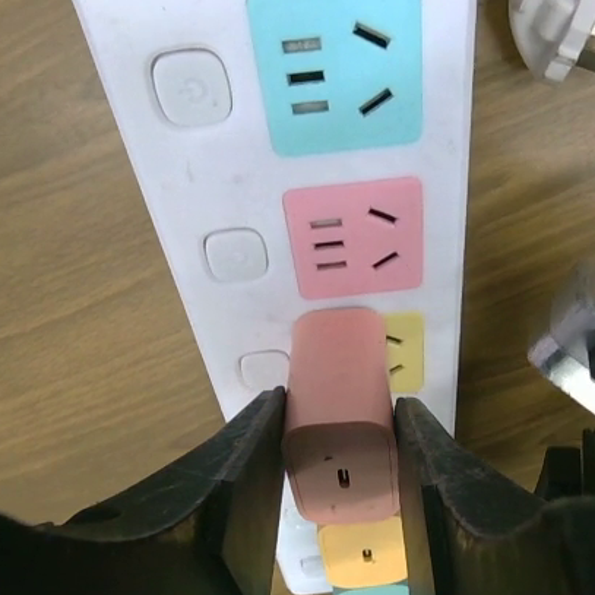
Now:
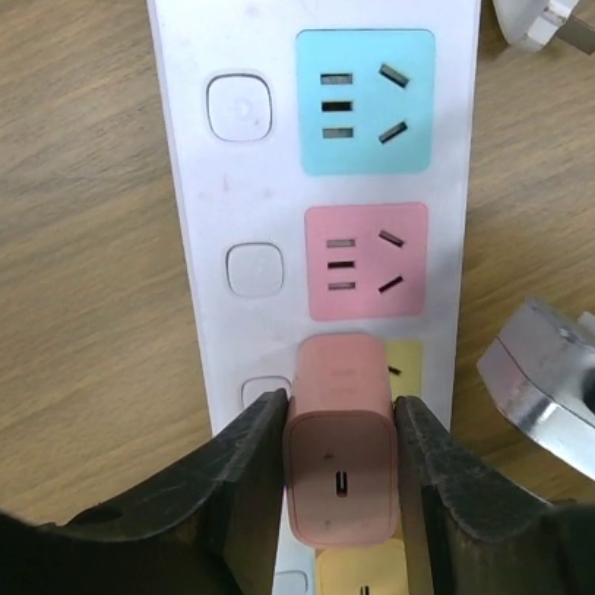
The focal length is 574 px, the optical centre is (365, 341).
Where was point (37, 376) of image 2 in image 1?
[110, 263]
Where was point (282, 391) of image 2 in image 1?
moved
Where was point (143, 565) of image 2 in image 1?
on the gripper
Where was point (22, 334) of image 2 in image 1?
[99, 225]
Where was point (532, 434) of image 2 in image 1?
moved
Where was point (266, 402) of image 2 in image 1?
on the gripper
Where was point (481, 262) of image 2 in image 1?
[506, 181]
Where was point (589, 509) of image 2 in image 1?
on the gripper
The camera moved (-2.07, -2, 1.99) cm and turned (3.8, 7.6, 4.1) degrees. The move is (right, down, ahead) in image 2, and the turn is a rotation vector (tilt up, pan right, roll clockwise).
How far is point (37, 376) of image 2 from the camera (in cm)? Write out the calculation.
Same point in image 1: (110, 263)
Lens distortion: small
Corrected for the turn = (110, 263) rotated by (-3.8, -7.6, -4.1) degrees = (10, 320)
Disparity in y = 320 - 376 = -56 px
Pixels from centre = 320 - 341 = -21 px
Depth = (focal length * move down - pixels from centre * move ahead) / disparity = (574 * (-2) - (-21) * 1.99) / (-56) = (-1148 - (-41.79)) / (-56) = -1106.21 / (-56) = 19.8 cm
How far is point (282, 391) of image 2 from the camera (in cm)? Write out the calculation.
Same point in image 1: it moved, so can't triangulate
Depth by eye ≈ 14.6 cm
